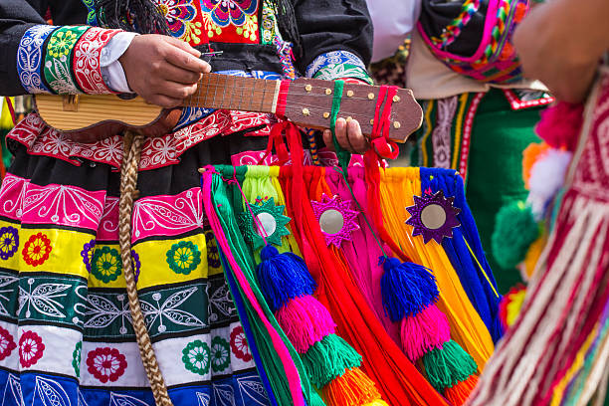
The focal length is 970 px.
Operator: What's the camera's distance to the pink tassel near <304, 321>?
Robot: Roughly 1.47 m from the viewpoint.
Operator: How far off is the green tassel near <329, 359> from whoever took this picture?
Robot: About 1.46 m.
Operator: Please, the length of the stringed instrument?
Robot: About 0.65 m.
Operator: Does the green tassel near <329, 359> measure less than 0.04 m from side to side? Yes or no?
Robot: no
